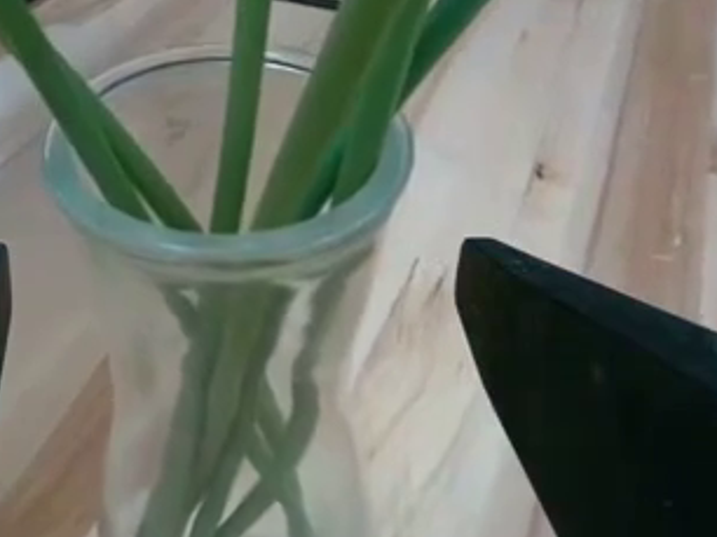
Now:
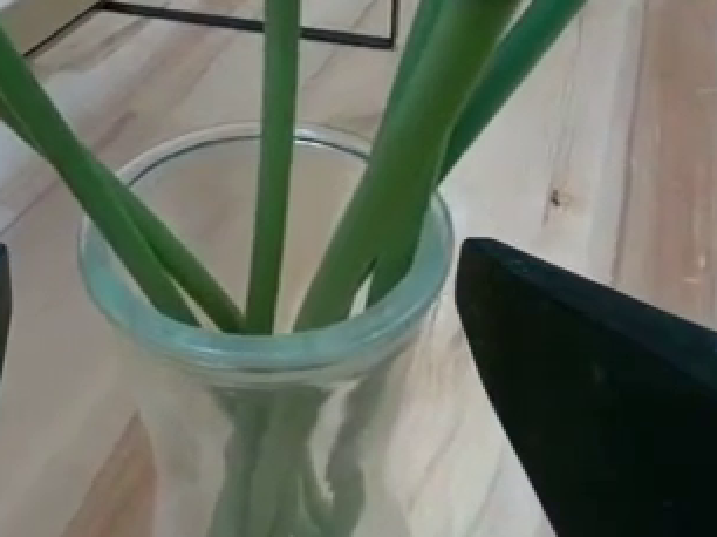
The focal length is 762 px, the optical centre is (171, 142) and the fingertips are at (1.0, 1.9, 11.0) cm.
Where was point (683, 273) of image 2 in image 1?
[657, 250]
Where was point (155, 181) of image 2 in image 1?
[125, 96]
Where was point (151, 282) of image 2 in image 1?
[111, 183]
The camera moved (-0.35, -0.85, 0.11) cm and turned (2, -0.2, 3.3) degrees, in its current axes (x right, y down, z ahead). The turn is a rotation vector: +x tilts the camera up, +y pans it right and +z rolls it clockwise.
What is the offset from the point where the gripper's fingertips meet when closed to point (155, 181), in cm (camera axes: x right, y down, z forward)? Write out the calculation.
In image 1: (125, 96)
Lens distortion: small
Corrected for the turn = (125, 96) rotated by (-2, 0.2, -3.3) degrees = (126, 125)
Shift in y = 125 − 181 = -56 px
Pixels from centre = 125 − 142 = -17 px
Depth = (focal length × move down − pixels from centre × move ahead) / shift = (762 × (-0.85) − (-17) × 0.11) / (-56) = (-647.7 − (-1.87)) / (-56) = -645.83 / (-56) = 11.5 cm
Right of the camera = (x − centre x) × depth / focal length = (155 − 171) × 11.5 / 762 = -0.2 cm
Down from the camera = (y − centre y) × depth / focal length = (181 − 142) × 11.5 / 762 = 0.6 cm
From the fingertips = (right, down, depth) − fingertips = (-0.2, 0.6, 11.5) − (1.0, 1.9, 11.0) = (-1.2, -1.3, 0.5) cm
Between the fingers? maybe
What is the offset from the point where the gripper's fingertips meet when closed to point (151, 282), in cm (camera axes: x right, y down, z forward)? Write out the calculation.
In image 1: (111, 183)
Lens distortion: small
Corrected for the turn = (111, 183) rotated by (-2, 0.2, -3.3) degrees = (117, 213)
Shift in y = 213 − 282 = -69 px
Pixels from centre = 213 − 142 = 71 px
Depth = (focal length × move down − pixels from centre × move ahead) / shift = (762 × (-0.85) − 71 × 0.11) / (-69) = (-647.7 − 7.81) / (-69) = -655.51 / (-69) = 9.5 cm
Right of the camera = (x − centre x) × depth / focal length = (151 − 171) × 9.5 / 762 = -0.2 cm
Down from the camera = (y − centre y) × depth / focal length = (282 − 142) × 9.5 / 762 = 1.7 cm
From the fingertips = (right, down, depth) − fingertips = (-0.2, 1.7, 9.5) − (1.0, 1.9, 11.0) = (-1.2, -0.2, -1.5) cm
Between the fingers? yes
